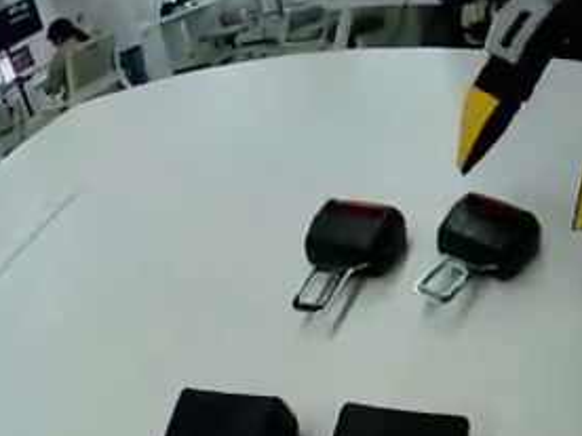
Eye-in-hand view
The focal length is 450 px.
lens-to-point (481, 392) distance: 0.173 m
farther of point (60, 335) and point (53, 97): point (53, 97)
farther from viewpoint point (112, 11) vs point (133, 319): point (112, 11)
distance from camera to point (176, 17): 3.686 m
